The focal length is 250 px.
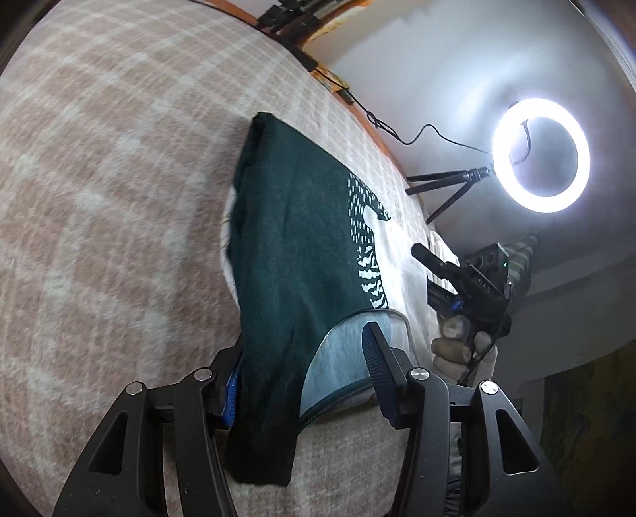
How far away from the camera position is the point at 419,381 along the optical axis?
6.9cm

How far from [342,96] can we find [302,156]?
10.73 inches

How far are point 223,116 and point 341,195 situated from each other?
103 millimetres

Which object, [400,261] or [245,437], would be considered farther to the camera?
[400,261]

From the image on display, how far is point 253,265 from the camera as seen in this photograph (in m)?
0.12

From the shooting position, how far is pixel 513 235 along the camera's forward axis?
677mm

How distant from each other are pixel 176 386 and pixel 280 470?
0.07 meters

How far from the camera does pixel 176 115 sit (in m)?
0.10

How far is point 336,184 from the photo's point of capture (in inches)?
6.99

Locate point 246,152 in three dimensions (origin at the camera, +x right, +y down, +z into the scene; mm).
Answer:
(-41, -69, 136)

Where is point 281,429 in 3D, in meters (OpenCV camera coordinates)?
(-0.015, 0.075, 0.093)

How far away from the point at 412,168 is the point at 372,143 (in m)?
0.18

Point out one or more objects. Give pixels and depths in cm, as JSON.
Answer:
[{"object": "dark green garment", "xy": [294, 255], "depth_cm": 13.4}]

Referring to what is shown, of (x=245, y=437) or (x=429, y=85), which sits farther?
(x=429, y=85)

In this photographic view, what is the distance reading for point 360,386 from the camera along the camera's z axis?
130mm

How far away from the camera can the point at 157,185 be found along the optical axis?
0.09m

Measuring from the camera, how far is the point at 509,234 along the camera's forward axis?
67.6 centimetres

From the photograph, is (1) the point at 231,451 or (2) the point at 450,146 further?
(2) the point at 450,146
